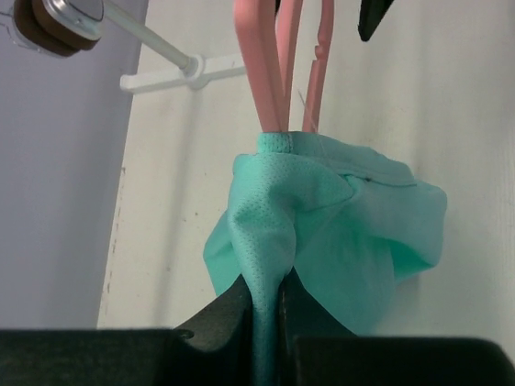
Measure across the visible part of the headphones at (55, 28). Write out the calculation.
True size ≈ 9.6 cm
Edge pixels: (14, 28), (101, 28)
Size in pixels = 101 - 14 = 87 px
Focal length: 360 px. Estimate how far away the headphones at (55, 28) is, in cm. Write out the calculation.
Depth = focal length · true size / size in pixels = 360 · 9.6 / 87 = 39.7 cm
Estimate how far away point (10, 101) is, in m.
0.57
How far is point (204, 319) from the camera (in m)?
0.08
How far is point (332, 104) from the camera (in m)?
0.54
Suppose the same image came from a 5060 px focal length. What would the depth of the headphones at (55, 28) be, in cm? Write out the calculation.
Depth = focal length · true size / size in pixels = 5060 · 9.6 / 87 = 558.3 cm
